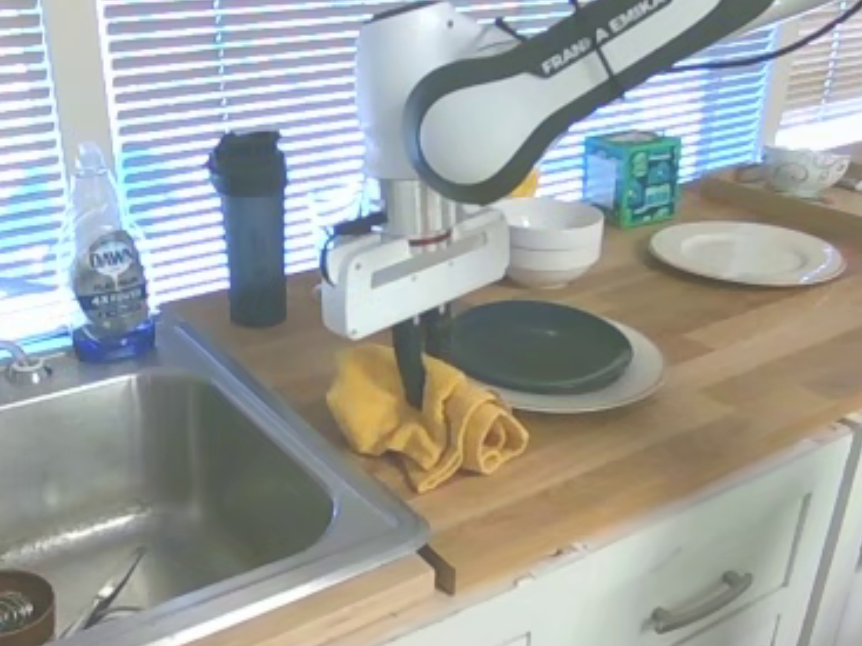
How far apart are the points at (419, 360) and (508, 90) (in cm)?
30.0
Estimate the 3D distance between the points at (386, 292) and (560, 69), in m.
0.254
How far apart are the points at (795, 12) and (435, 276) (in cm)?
34.1
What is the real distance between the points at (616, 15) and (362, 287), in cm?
29.2
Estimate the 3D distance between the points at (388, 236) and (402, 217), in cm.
2.1
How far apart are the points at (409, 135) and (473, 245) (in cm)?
20.9
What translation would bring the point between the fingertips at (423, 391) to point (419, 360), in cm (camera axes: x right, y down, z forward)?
-0.8, -3.0, -3.1
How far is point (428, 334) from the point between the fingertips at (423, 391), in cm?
6.1
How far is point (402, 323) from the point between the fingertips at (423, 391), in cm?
8.8
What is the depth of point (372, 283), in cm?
78.3
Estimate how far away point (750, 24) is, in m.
0.578
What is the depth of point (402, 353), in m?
0.860
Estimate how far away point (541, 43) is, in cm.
60.4
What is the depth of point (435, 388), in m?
0.877
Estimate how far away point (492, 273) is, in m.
0.871
